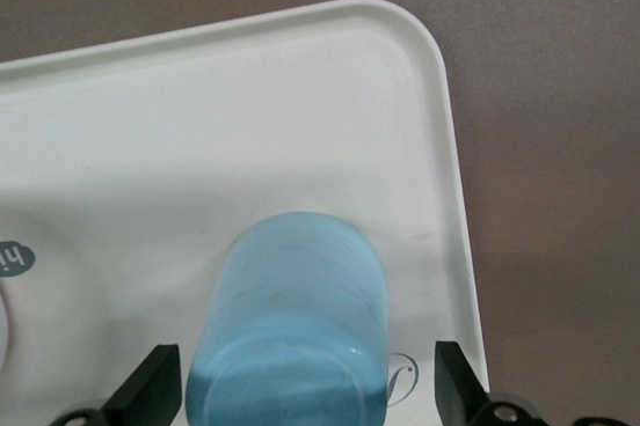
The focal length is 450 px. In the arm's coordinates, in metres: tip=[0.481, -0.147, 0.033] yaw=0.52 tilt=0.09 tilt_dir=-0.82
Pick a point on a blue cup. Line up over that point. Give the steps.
Blue cup: at (289, 374)
Where the gripper would land: (309, 352)
Offset right in the image ≈ -0.002 m
Offset up in the image ≈ 0.022 m (measured in the arm's xy plane; from this camera angle, the point appears below the landing spot)
Image right, in the arm's axes = (cos(yaw), sin(yaw)) = (cos(0.52), sin(0.52)) = (0.868, 0.497)
Image up, in the arm's axes = (-sin(yaw), cos(yaw)) = (-0.497, 0.868)
Move = offset right × image right + offset up × image up = -0.002 × (0.868, 0.497) + 0.022 × (-0.497, 0.868) = (-0.013, 0.018) m
Goal = tip + move = (0.481, -0.147) + (-0.013, 0.018) = (0.468, -0.129) m
Distance to move = √((-0.013)² + 0.018²) = 0.022 m
Lined up already (within 0.02 m)? 0.022 ≥ 0.02, so no
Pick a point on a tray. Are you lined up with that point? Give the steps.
Tray: at (121, 160)
Where the gripper would land: (309, 352)
Offset right in the image ≈ -0.079 m
Offset up in the image ≈ 0.067 m
Image right, in the arm's axes = (cos(yaw), sin(yaw)) = (cos(0.52), sin(0.52)) = (0.868, 0.497)
Image up, in the arm's axes = (-sin(yaw), cos(yaw)) = (-0.497, 0.868)
Move = offset right × image right + offset up × image up = -0.079 × (0.868, 0.497) + 0.067 × (-0.497, 0.868) = (-0.102, 0.019) m
Goal = tip + move = (0.481, -0.147) + (-0.102, 0.019) = (0.379, -0.128) m
Distance to move = √((-0.102)² + 0.019²) = 0.104 m
Lined up (within 0.02 m)? 0.104 ≥ 0.02, so no
